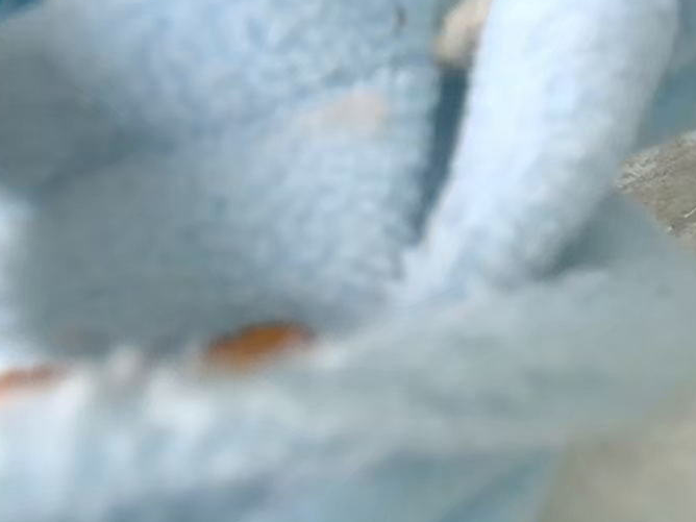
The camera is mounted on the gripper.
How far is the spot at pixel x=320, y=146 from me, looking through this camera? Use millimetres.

62 millimetres

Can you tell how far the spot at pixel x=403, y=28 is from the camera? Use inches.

2.6 inches

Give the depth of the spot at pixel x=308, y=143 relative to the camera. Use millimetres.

63 millimetres

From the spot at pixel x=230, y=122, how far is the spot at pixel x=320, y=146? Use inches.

0.3 inches

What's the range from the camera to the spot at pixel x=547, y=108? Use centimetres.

6.2 centimetres

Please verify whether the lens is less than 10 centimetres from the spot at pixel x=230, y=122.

yep

